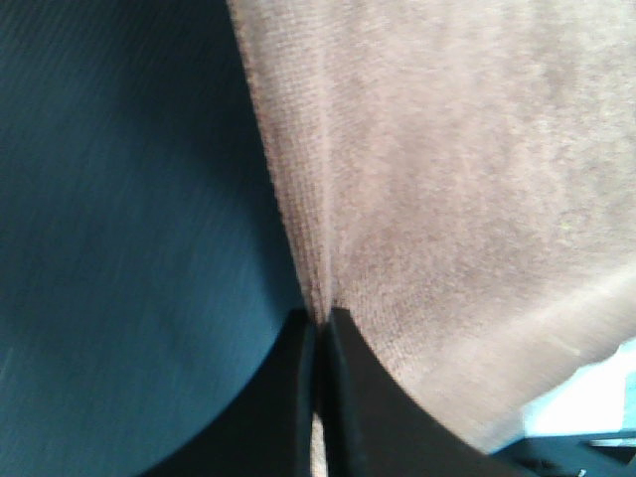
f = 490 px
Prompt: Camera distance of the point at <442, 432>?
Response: The camera sees the point at <442, 432> at a depth of 7.0 centimeters.

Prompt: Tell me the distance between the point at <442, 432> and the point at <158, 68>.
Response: The segment joining the point at <442, 432> and the point at <158, 68> has a length of 11.2 centimeters.

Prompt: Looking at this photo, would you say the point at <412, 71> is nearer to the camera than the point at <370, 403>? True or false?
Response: False.

